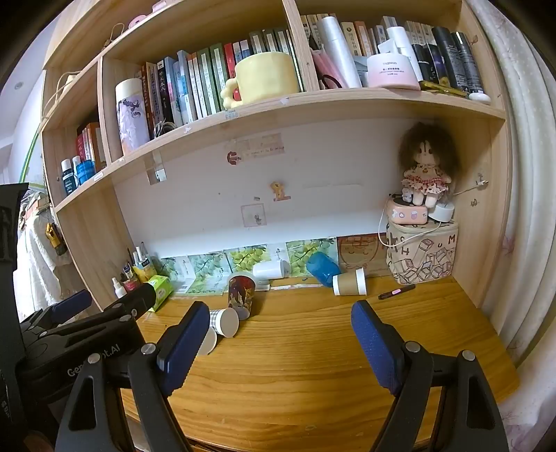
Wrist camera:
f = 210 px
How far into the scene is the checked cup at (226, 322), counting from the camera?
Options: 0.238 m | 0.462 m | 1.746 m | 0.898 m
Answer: 0.462 m
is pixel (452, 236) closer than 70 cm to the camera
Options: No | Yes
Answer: Yes
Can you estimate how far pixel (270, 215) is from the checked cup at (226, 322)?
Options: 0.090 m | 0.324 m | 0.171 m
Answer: 0.324 m
